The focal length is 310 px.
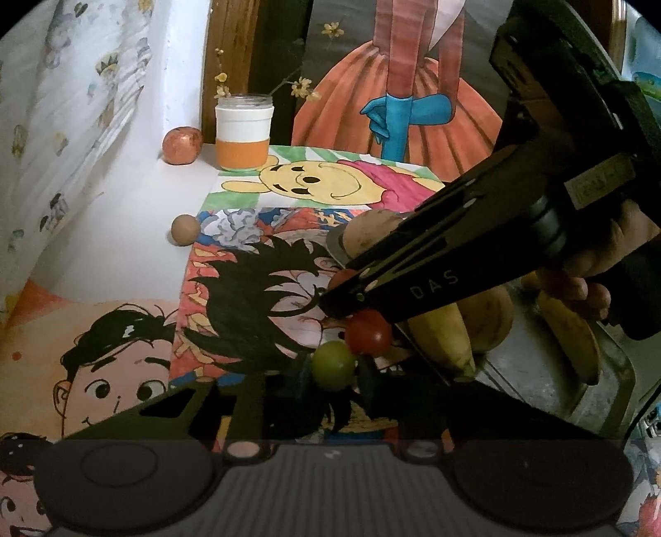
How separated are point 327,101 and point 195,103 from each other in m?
0.345

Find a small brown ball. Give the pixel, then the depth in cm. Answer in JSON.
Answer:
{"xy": [185, 230], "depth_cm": 23.6}

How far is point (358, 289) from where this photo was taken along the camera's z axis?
0.160 metres

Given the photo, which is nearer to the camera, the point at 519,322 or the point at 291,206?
the point at 519,322

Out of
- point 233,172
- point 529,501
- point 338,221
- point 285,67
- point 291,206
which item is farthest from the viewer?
point 285,67

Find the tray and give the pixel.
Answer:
[599, 396]

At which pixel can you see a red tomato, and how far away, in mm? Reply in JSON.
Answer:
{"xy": [367, 332], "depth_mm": 173}

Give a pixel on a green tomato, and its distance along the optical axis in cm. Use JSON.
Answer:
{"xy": [332, 365], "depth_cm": 15.1}

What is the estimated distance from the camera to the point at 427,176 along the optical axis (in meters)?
0.520

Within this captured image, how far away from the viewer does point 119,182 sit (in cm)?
29.1

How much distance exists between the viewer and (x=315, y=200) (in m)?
0.356

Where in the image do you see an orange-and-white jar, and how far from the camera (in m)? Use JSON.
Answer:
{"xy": [244, 132], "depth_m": 0.364}

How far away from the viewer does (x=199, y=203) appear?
31.3 centimetres

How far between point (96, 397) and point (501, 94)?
103.3 cm

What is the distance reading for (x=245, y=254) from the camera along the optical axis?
0.247 meters

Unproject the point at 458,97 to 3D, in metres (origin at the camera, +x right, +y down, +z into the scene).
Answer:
(0.338, -0.510, 0.664)

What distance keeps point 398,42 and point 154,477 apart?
82.8cm

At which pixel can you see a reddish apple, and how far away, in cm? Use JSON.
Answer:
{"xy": [181, 145], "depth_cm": 37.4}

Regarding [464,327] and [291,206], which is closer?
[464,327]

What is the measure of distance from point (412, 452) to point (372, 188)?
0.398 metres

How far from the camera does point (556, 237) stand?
7.7 cm

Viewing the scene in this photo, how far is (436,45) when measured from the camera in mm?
560

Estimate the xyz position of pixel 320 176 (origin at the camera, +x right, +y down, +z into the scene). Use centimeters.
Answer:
(-1.9, -15.6, 41.8)
